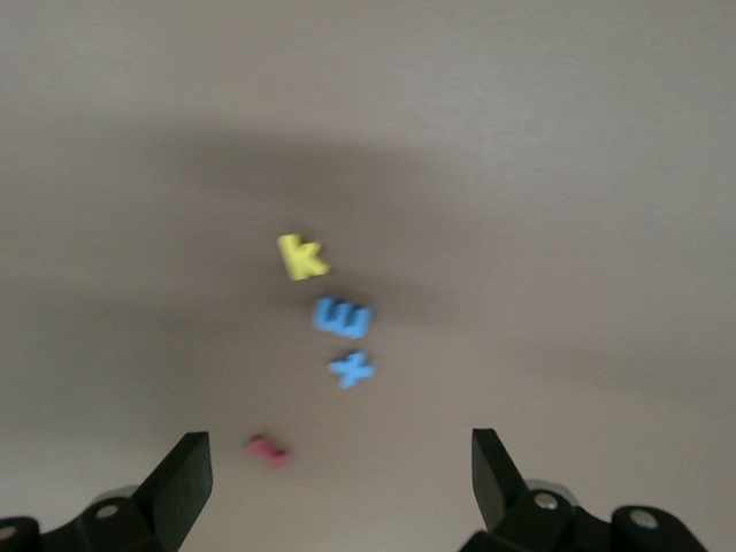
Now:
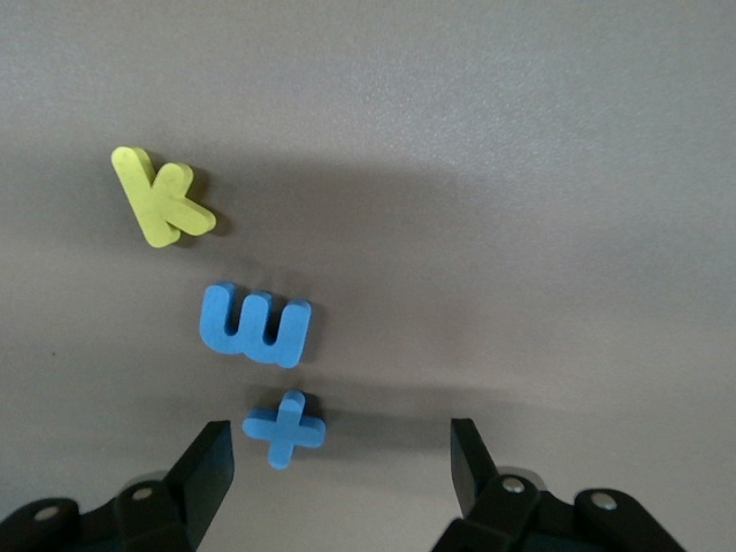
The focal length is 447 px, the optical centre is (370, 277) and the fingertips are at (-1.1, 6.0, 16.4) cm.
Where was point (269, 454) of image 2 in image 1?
[339, 382]
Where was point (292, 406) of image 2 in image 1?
[356, 357]
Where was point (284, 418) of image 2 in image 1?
[350, 363]
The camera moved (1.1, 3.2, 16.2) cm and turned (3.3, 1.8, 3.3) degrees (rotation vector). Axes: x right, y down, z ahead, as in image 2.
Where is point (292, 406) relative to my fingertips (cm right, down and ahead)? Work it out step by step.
Match in image 1: (356, 357)
Lens distortion: small
Without the rotation = (356, 357) rotated by (-3.3, -1.8, -3.3) degrees = (347, 385)
Disparity in x = 347 - 292 = 55 px
Pixels from centre = 347 - 370 = -23 px
Depth = (focal length · move right - pixels from centre · move ahead) / disparity = (447 · 1.1 - (-23) · 16.2) / 55 = (491.7 - (-372.6)) / 55 = 864.3 / 55 = 15.7 cm
Right of the camera = (x - centre x) · depth / focal length = (292 - 370) · 15.7 / 447 = -2.7 cm
Down from the camera = (y - centre y) · depth / focal length = (406 - 277) · 15.7 / 447 = 4.5 cm
Offset = (right, down, depth) - fingertips = (-2.7, 4.5, 15.7) - (-1.1, 6.0, 16.4) = (-1.6, -1.5, -0.7) cm
Is that point where the fingertips would close? maybe
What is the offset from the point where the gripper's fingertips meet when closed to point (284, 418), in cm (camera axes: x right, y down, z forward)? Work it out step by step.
Match in image 1: (350, 363)
Lens distortion: small
Without the rotation = (350, 363) rotated by (-3.3, -1.8, -3.3) degrees = (341, 392)
Disparity in x = 341 - 284 = 57 px
Pixels from centre = 341 - 370 = -29 px
Depth = (focal length · move right - pixels from centre · move ahead) / disparity = (447 · 1.1 - (-29) · 16.2) / 57 = (491.7 - (-469.8)) / 57 = 961.5 / 57 = 16.9 cm
Right of the camera = (x - centre x) · depth / focal length = (284 - 370) · 16.9 / 447 = -3.3 cm
Down from the camera = (y - centre y) · depth / focal length = (418 - 277) · 16.9 / 447 = 5.3 cm
Offset = (right, down, depth) - fingertips = (-3.3, 5.3, 16.9) - (-1.1, 6.0, 16.4) = (-2.2, -0.7, 0.5) cm
Is that point where the fingertips would close? maybe
